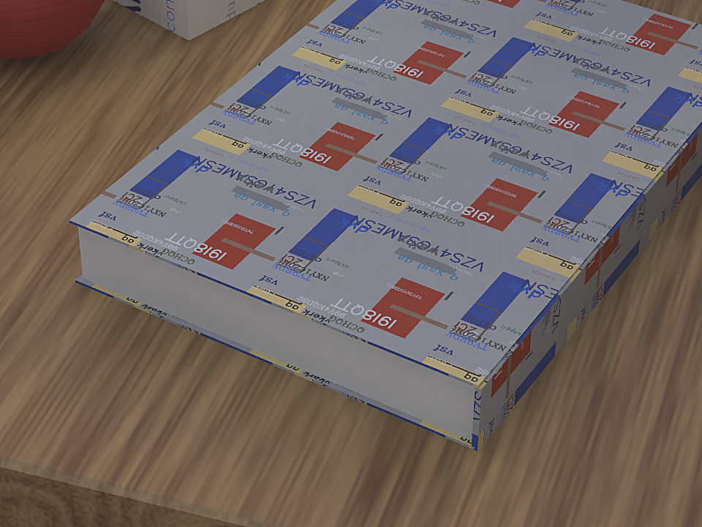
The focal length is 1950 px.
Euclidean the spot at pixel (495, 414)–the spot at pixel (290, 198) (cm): 10.0
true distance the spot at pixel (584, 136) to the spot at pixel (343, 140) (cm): 7.8
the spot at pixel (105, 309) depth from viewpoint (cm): 59.7
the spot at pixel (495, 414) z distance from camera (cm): 55.2
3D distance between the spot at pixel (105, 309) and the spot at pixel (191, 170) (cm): 5.3
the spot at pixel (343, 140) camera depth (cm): 62.7
